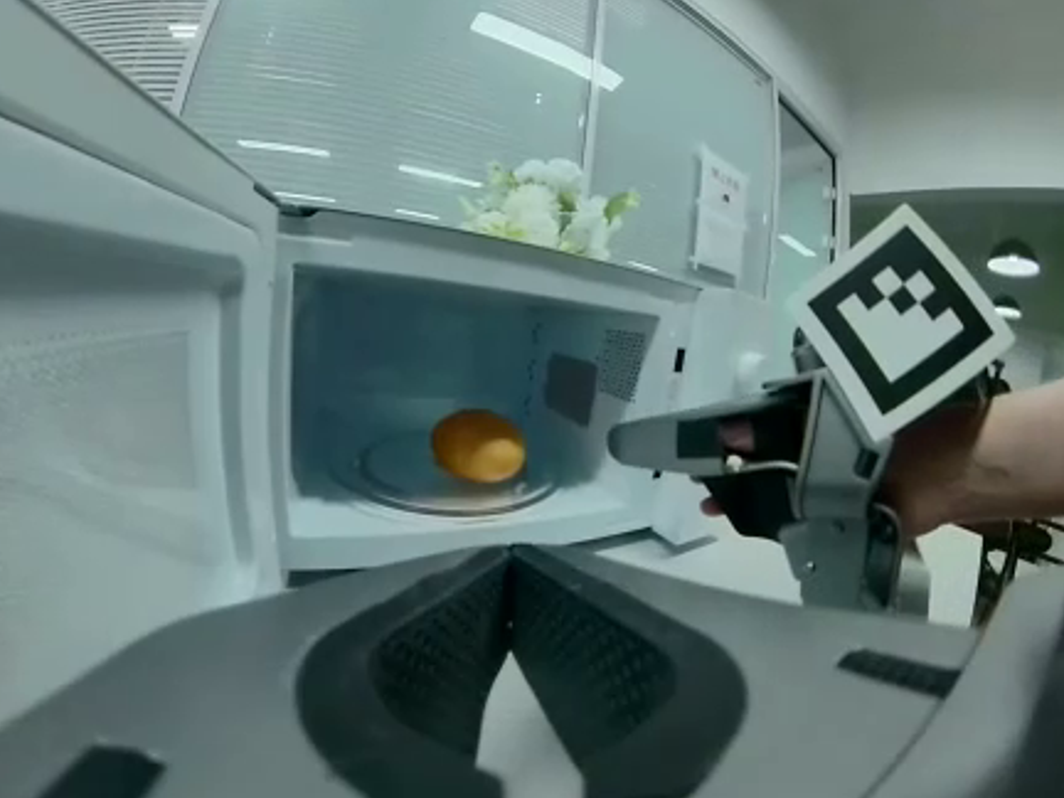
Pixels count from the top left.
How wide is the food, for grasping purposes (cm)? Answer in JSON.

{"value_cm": 8.1}

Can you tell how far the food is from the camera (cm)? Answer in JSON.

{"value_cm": 30.8}

